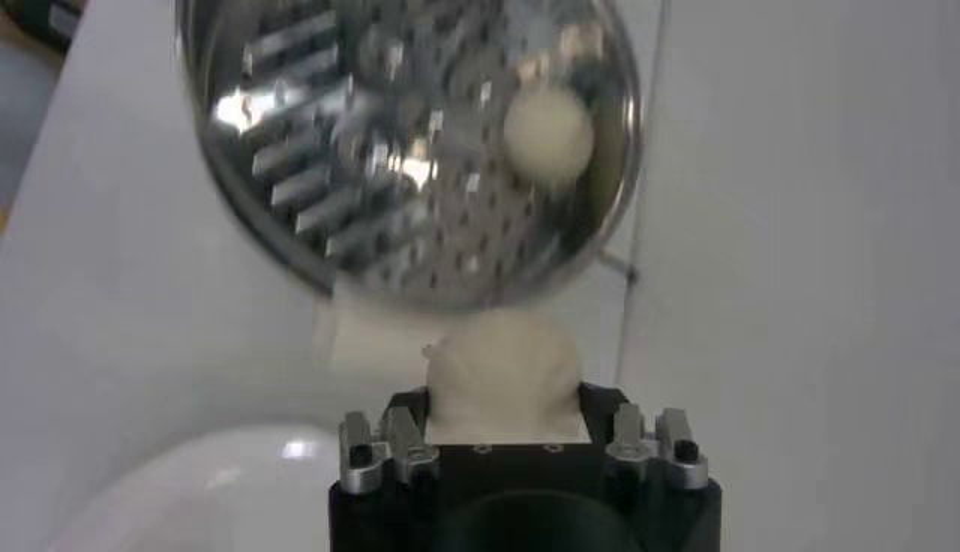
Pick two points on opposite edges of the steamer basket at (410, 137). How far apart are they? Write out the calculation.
Actual size ≈ 29.5 cm
Edges: (206, 157), (641, 157)
Size in pixels = 641 - 206 = 435 px
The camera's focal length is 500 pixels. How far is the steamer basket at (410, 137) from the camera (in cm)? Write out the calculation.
Distance = focal length · actual size / size in pixels = 500 · 29.5 / 435 = 33.9 cm
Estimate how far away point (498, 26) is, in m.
0.398
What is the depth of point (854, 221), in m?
0.417
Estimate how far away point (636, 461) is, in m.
0.150
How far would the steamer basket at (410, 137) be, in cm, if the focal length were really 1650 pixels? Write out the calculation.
Distance = focal length · actual size / size in pixels = 1650 · 29.5 / 435 = 111.9 cm
